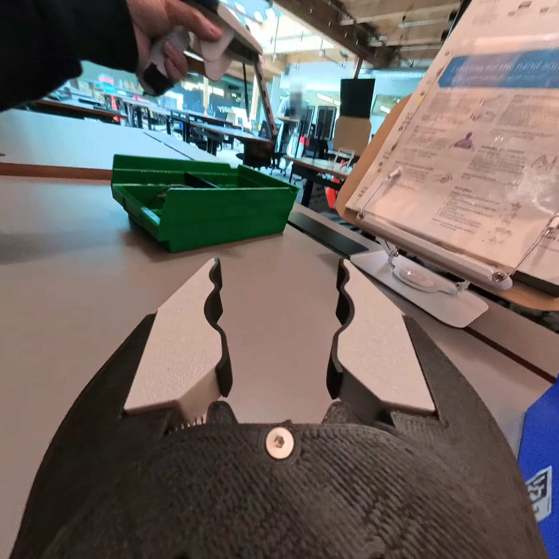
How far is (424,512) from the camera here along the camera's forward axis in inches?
1.61

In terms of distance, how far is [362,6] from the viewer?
16.127 feet

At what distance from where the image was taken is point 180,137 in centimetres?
476.9

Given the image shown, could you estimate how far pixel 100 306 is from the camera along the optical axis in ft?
0.824

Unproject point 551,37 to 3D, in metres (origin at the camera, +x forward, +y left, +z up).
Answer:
(0.301, -0.349, 0.311)

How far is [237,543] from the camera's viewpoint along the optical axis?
1.48 inches

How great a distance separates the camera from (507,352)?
33.0 centimetres

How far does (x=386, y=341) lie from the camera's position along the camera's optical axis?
0.078 meters

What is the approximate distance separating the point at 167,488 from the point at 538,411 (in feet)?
1.079

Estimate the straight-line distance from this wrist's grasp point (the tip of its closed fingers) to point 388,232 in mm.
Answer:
262

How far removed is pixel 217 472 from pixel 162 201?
54.0 cm

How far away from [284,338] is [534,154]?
1.235ft

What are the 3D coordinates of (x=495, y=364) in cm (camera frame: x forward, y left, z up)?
(30.1, -27.7, -10.9)

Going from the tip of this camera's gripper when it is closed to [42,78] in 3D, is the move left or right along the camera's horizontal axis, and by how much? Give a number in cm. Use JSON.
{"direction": "left", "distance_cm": 24.7}

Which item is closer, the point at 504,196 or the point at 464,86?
the point at 504,196

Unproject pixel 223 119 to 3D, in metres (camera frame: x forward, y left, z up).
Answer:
(4.092, 0.973, 2.786)

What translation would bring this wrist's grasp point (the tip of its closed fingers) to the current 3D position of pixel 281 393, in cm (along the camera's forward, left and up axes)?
(5.7, -0.2, -11.6)

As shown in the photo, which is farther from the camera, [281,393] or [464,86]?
[464,86]

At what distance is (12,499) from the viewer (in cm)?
12.7

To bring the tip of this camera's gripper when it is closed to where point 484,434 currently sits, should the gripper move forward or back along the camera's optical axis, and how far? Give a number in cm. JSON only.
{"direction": "back", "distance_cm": 9.8}

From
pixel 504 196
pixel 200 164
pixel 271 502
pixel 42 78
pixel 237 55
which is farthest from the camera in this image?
pixel 200 164

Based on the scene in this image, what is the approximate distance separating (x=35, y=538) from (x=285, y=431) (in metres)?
0.046

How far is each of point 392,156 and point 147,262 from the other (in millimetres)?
417

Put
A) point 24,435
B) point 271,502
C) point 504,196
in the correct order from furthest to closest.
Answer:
1. point 504,196
2. point 24,435
3. point 271,502

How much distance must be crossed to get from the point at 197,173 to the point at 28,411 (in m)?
0.494

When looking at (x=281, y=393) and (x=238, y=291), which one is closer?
(x=281, y=393)

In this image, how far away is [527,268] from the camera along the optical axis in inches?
10.54
